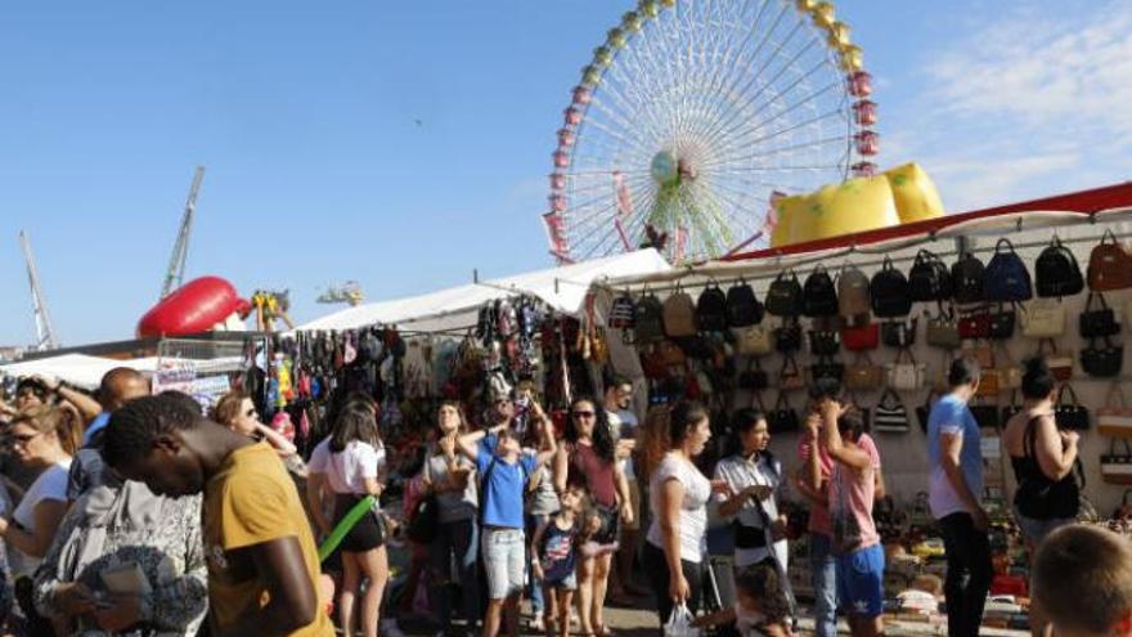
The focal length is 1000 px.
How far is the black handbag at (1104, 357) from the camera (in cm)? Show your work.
Opposite edges: (1079, 357), (1123, 357)
Real span ≈ 27.5 cm
Span in pixels = 1123 − 1079 = 44 px
Depth = focal length × real span ÷ span in pixels = 1000 × 27.5 ÷ 44 = 625.0 cm
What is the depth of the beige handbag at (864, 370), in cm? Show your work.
Opposite edges: (844, 374), (885, 374)
Real span ≈ 28.7 cm
Span in pixels = 885 − 844 = 41 px
Depth = focal length × real span ÷ span in pixels = 1000 × 28.7 ÷ 41 = 700.0 cm
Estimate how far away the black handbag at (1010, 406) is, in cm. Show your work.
Opposite edges: (1017, 393), (998, 426)
Real span ≈ 24.6 cm
Span in pixels = √((1017 − 998)² + (426 − 393)²) = 38 px
Depth = focal length × real span ÷ span in pixels = 1000 × 24.6 ÷ 38 = 647.4 cm
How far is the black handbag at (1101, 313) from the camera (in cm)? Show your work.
Opposite edges: (1096, 292), (1096, 338)
Real span ≈ 28.5 cm
Span in pixels = 338 − 292 = 46 px
Depth = focal length × real span ÷ span in pixels = 1000 × 28.5 ÷ 46 = 619.6 cm
